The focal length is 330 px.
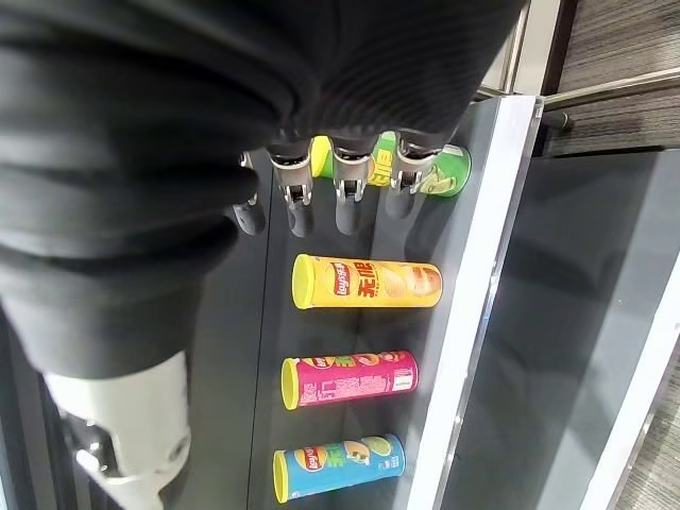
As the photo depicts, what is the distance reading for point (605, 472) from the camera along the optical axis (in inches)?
24.89

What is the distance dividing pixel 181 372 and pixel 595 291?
2.709 feet

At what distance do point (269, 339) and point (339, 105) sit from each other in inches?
24.96

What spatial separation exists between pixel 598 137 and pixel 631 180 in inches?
10.52

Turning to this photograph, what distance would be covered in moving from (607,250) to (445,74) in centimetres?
78.5

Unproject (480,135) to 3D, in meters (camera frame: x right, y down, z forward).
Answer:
(0.187, -0.163, 0.401)

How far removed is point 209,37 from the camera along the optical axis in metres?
0.043

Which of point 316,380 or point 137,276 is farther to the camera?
point 316,380

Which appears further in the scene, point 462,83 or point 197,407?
point 197,407

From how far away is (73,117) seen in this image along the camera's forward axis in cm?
4.0

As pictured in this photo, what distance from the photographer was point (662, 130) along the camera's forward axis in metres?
0.703

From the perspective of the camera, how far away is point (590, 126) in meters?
0.833

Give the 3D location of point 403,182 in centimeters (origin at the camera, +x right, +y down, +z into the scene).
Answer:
(3.5, -4.0, 15.1)

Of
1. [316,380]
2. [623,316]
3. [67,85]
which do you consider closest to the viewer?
[67,85]

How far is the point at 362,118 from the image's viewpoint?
0.081 m

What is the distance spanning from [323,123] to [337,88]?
1.2cm

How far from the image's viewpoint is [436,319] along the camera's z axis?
48.4 cm

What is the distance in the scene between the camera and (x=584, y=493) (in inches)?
25.93

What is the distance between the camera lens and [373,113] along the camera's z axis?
0.079 meters

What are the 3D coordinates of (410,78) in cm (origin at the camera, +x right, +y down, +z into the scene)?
(1.8, -4.0, 7.0)

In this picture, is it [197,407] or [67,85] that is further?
[197,407]

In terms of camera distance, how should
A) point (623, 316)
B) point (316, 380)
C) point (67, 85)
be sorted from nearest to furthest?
point (67, 85)
point (316, 380)
point (623, 316)

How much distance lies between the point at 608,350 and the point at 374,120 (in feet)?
2.602
